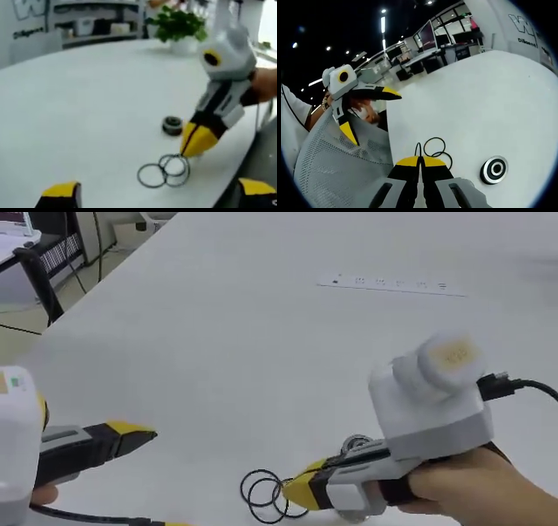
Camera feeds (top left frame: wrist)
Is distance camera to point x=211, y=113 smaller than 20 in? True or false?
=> True.
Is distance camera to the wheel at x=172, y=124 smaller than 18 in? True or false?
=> True.
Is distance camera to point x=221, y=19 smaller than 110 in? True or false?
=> False.
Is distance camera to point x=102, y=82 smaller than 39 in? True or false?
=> True.
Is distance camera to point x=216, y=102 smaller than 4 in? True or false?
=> False.
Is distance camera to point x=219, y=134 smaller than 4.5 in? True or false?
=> False.
